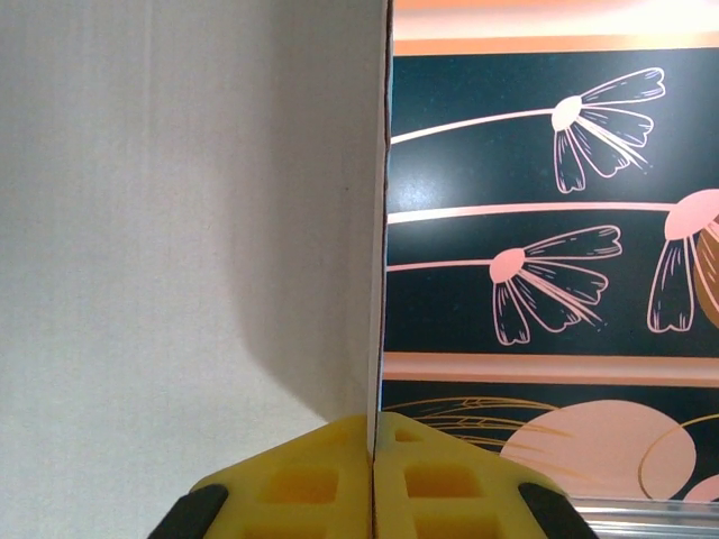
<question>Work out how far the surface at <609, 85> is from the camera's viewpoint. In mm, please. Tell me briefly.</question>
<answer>Roughly 355 mm from the viewpoint.</answer>
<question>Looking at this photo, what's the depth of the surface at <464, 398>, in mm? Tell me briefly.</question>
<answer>It's roughly 540 mm from the lens.</answer>
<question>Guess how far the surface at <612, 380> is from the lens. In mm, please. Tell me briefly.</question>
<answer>I'd say 509 mm.</answer>
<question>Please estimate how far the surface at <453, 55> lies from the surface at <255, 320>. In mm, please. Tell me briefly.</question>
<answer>About 317 mm.</answer>
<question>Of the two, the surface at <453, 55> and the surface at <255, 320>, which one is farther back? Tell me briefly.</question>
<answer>The surface at <453, 55> is farther.</answer>
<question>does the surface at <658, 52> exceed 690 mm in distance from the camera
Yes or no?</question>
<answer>No</answer>
